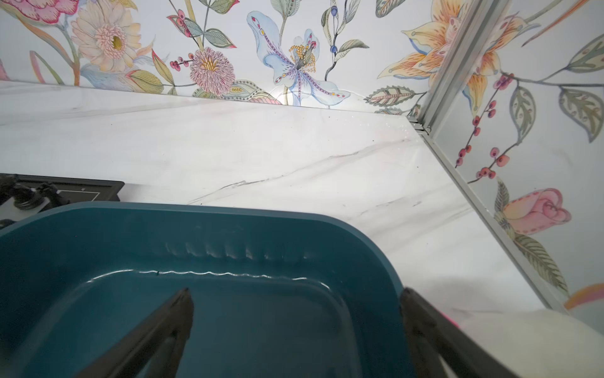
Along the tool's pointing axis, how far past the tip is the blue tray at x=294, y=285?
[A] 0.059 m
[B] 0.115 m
[A]
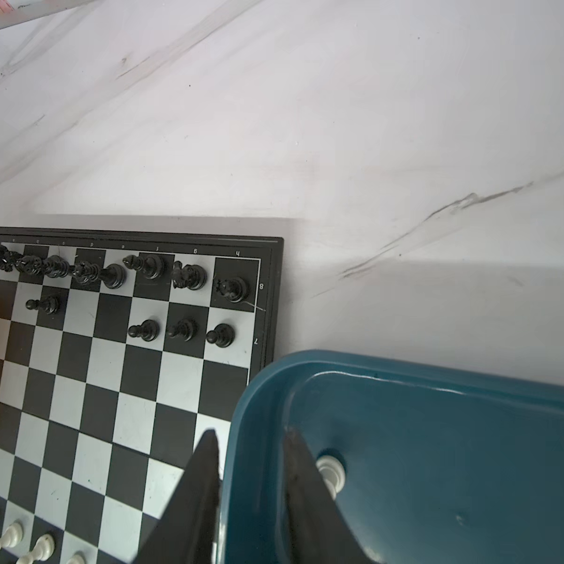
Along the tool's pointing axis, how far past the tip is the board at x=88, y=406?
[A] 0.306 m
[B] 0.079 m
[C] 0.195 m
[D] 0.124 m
[D]
